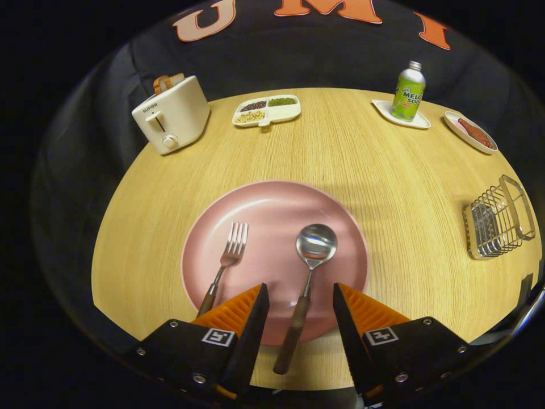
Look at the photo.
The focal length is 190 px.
Operator: For this photo, is point <309, 115> or point <238, 338> closer to the camera?
Robot: point <238, 338>
Operator: How far off is point <317, 78> from whoever took this picture? Roughly is fine. Write numbers in words.
Robot: fifty-two centimetres
Operator: Work out how far point <147, 158> is from the camera's viewpoint. Roughly is fine. Write numbers in words.
Robot: forty-two centimetres
Operator: Has point <418, 141> got more than 12 centimetres of space between it and the camera? (yes/no)
Robot: yes
